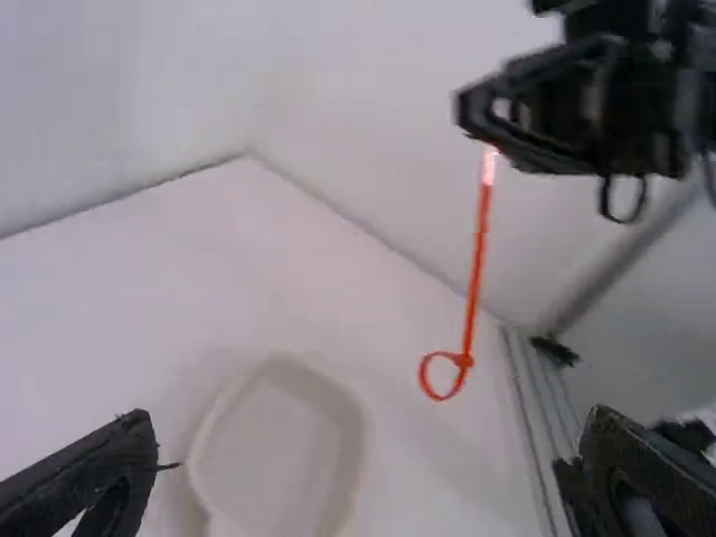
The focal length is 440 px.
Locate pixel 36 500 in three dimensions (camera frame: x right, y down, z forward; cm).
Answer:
(-4.7, 3.2, 6.1)

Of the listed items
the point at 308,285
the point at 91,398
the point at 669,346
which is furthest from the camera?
the point at 669,346

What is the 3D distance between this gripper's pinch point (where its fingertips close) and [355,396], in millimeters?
376

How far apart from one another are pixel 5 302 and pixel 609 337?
1.046 meters

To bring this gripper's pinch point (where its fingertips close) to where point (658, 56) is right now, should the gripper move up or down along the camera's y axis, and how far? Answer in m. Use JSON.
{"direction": "up", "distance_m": 0.137}

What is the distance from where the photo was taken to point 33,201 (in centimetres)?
45.3

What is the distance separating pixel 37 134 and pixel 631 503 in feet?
1.710

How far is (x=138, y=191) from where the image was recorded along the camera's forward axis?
2.090 feet

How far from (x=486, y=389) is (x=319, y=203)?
0.531 m

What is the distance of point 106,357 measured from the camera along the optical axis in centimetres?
38.7

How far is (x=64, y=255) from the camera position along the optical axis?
1.487 feet

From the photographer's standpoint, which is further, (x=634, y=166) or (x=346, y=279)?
(x=346, y=279)

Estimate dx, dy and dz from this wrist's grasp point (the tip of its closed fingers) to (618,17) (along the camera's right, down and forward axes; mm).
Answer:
(127, -164, 124)

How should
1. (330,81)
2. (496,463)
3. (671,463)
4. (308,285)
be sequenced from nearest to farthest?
(671,463) → (496,463) → (308,285) → (330,81)

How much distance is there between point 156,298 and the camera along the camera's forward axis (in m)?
0.477

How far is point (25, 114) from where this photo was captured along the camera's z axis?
0.386 metres

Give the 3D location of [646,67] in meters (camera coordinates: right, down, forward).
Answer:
(0.133, -0.098, 0.207)

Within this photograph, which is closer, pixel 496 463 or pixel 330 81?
pixel 496 463

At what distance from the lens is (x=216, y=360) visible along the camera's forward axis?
1.494 feet

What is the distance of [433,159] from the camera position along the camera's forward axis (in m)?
0.907

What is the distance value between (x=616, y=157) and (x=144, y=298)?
451 millimetres

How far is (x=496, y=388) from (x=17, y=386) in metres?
0.652

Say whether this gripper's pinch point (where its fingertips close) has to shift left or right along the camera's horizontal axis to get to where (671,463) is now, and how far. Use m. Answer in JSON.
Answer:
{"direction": "right", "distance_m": 0.047}

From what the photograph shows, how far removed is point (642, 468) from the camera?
0.243 feet

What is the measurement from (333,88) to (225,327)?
59.0 centimetres

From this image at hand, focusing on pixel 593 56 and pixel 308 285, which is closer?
pixel 593 56

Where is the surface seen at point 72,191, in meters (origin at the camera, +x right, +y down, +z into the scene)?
(-0.343, -0.094, 0.502)
